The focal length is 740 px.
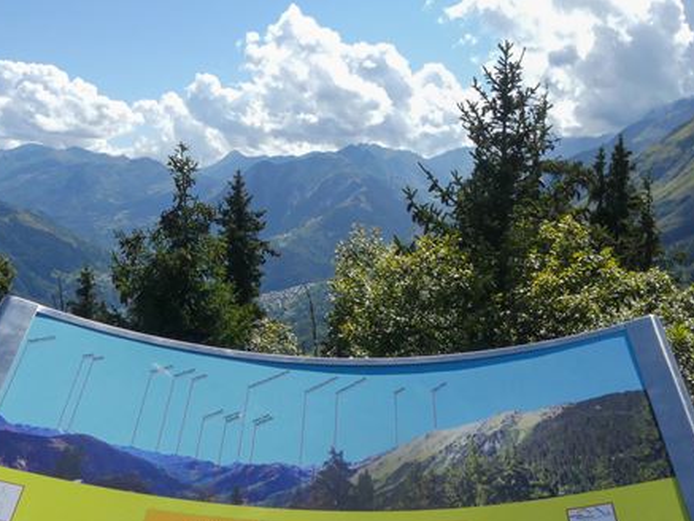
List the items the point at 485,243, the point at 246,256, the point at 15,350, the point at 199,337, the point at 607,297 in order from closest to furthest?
the point at 15,350 → the point at 607,297 → the point at 485,243 → the point at 199,337 → the point at 246,256

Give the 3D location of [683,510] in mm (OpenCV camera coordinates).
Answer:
(842, 626, 1816)

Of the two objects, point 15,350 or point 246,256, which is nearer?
point 15,350

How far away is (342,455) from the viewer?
220 centimetres

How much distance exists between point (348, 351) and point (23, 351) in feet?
52.0

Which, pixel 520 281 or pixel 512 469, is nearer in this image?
pixel 512 469

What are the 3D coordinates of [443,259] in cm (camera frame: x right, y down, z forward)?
(214, -1, 1620)

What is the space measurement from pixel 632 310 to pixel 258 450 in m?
12.2

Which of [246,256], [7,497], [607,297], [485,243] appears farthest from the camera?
[246,256]

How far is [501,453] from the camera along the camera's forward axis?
6.93ft

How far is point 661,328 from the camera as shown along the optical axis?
228cm

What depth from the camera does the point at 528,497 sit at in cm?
198

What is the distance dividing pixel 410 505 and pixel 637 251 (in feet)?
114

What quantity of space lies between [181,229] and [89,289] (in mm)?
36655

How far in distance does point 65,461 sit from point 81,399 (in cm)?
26

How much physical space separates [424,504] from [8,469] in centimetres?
114

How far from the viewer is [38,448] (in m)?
2.08

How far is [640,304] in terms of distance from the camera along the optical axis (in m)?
13.5

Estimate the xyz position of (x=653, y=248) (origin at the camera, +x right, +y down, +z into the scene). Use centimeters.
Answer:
(1497, -58, 3573)

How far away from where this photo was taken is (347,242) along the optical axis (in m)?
38.0

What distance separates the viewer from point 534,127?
19478 mm

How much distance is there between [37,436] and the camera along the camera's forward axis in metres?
2.11

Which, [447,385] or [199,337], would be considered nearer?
[447,385]
